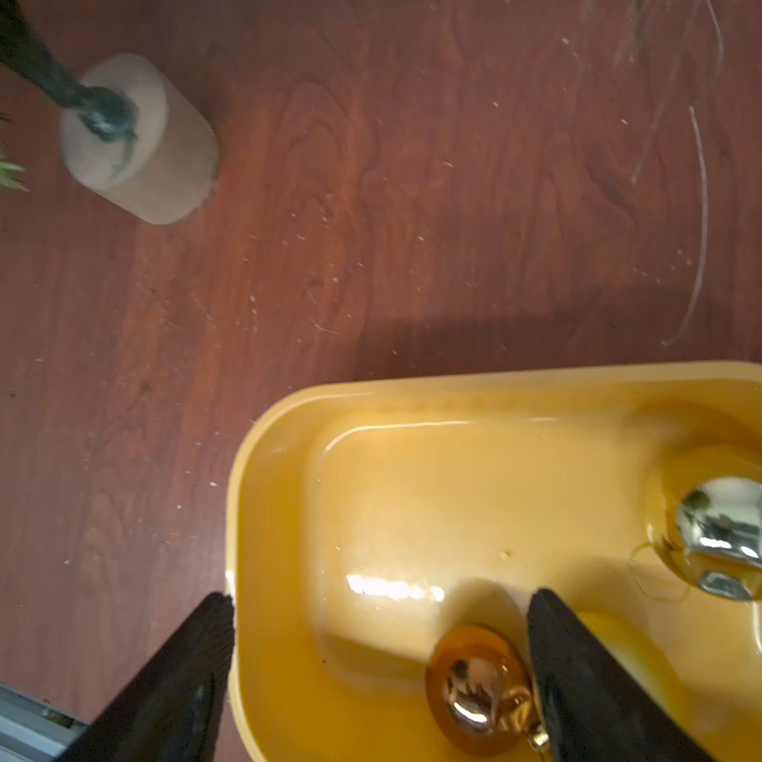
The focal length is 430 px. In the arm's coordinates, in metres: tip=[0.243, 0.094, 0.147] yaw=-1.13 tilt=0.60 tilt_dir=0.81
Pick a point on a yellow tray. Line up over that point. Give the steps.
Yellow tray: at (422, 498)
Where the gripper would land: (446, 500)
Offset right in the picture: about -0.012 m
Offset up in the picture: about 0.000 m
Picture right, in the arm's axes = (cos(yaw), sin(yaw)) = (cos(-1.13), sin(-1.13)) = (0.427, -0.904)
Picture up, in the arm's axes = (-sin(yaw), cos(yaw)) = (0.904, 0.427)
Move = offset right * picture right + offset up * picture up = -0.012 * (0.427, -0.904) + 0.000 * (0.904, 0.427) = (-0.005, 0.011) m
Target = tip + move = (0.243, 0.094) + (-0.005, 0.011) = (0.238, 0.105) m
Distance to move = sqrt((-0.005)^2 + 0.011^2) = 0.012 m
Lined up already (within 0.02 m)? 0.012 < 0.02, so yes
